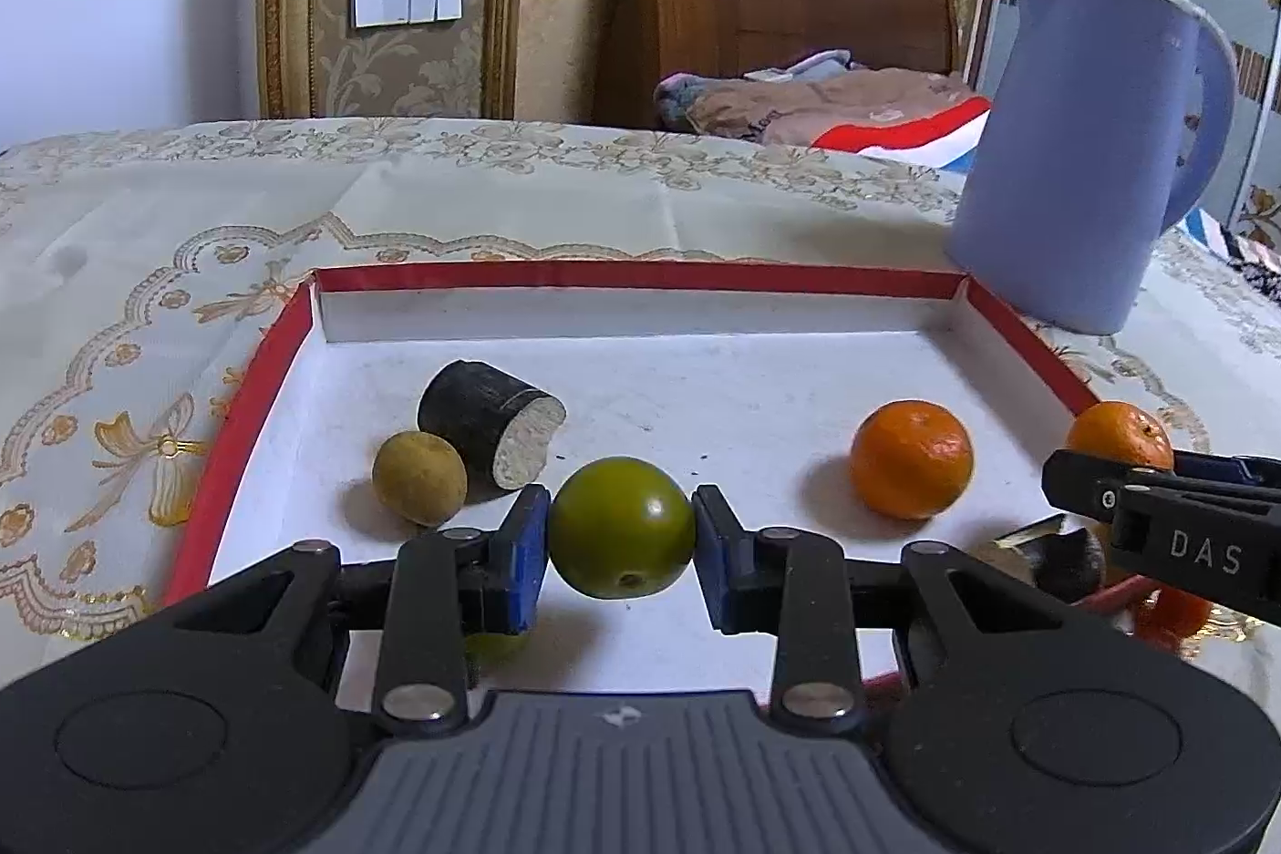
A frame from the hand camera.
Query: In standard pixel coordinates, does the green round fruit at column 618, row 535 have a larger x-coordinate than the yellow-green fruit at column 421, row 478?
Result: yes
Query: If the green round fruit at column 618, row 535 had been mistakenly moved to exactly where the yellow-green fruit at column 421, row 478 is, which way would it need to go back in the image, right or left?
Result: right
